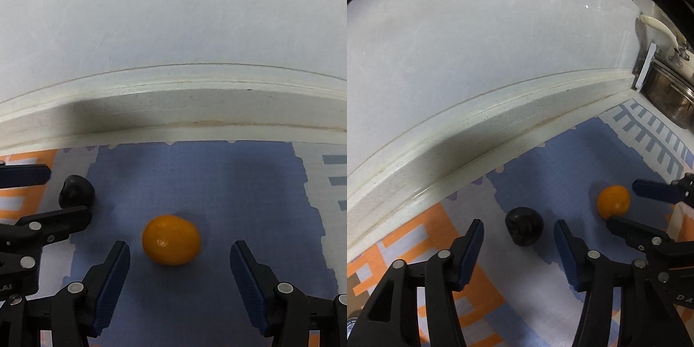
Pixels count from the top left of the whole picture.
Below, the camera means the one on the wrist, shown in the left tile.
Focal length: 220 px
Operator: Judging by the image, how wide do you think the orange at pixel column 171, row 239 is? (Unit: centimeters)
Robot: 3.5 cm.
Operator: Let me know the depth of the orange at pixel column 171, row 239. (Unit: centimeters)
Robot: 12.2 cm.
